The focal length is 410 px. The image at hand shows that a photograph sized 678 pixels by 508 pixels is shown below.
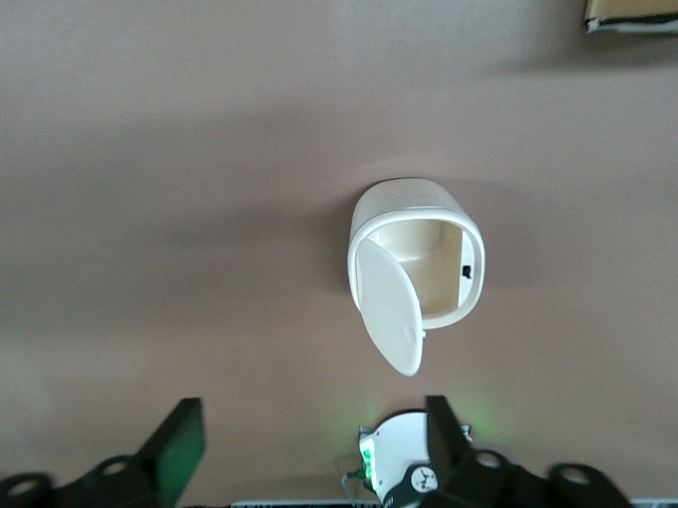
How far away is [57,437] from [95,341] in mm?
261

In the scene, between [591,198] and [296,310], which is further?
[296,310]

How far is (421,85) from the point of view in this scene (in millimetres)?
446

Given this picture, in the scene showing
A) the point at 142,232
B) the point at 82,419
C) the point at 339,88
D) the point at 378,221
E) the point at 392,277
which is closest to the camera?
the point at 392,277

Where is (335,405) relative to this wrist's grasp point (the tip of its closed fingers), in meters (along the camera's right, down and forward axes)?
(-0.004, 0.197, 0.519)

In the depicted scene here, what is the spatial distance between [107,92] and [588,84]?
0.535 meters

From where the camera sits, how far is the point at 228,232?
21.05 inches

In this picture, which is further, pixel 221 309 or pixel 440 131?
pixel 221 309

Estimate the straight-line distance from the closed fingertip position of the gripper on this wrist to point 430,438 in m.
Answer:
0.045

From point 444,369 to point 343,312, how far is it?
0.188 metres

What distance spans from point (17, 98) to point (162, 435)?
530mm

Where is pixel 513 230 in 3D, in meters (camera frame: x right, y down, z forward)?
(0.217, -0.032, 0.521)

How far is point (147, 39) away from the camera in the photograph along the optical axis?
1.421 ft

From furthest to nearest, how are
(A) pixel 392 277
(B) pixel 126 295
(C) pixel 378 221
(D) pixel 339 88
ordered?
(B) pixel 126 295 > (D) pixel 339 88 > (C) pixel 378 221 > (A) pixel 392 277

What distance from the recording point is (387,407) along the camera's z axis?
0.673m

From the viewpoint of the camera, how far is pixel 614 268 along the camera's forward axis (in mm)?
541

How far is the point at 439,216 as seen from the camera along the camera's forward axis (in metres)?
0.378

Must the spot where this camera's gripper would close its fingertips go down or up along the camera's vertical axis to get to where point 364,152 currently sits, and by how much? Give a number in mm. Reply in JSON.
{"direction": "up", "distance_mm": 174}

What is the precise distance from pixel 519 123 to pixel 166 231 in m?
0.455

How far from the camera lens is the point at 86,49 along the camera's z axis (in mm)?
439

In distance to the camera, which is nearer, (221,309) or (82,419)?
(221,309)

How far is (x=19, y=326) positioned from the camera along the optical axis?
61.6 centimetres

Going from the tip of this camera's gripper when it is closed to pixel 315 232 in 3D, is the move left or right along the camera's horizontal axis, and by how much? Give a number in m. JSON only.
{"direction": "left", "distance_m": 0.027}

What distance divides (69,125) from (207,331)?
323mm

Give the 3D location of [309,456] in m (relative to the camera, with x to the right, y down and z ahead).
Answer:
(-0.061, 0.365, 0.734)

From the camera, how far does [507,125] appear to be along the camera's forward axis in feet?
1.518

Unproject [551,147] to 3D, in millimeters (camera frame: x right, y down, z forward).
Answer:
(242, -125, 472)
